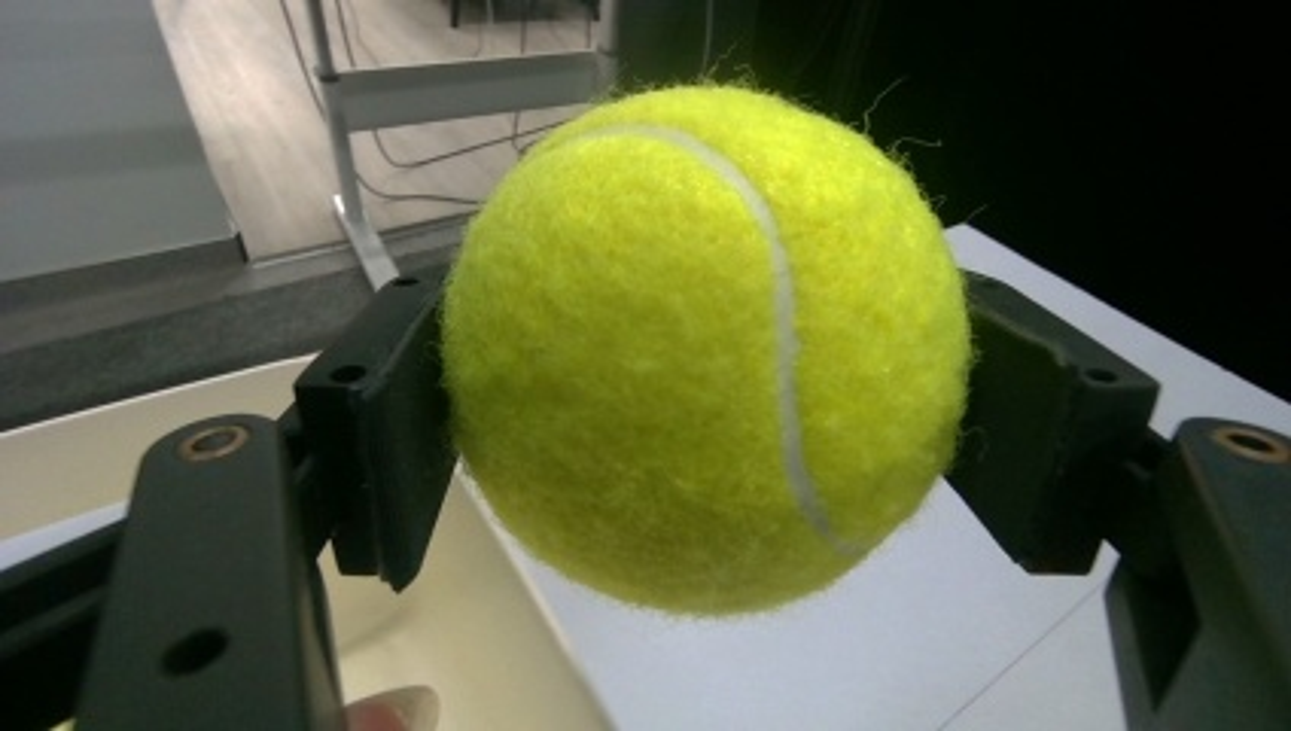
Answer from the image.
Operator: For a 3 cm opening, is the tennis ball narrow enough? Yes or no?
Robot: No
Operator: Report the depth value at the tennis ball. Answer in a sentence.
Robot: Measured from the camera, the tennis ball is 7.2 cm away.
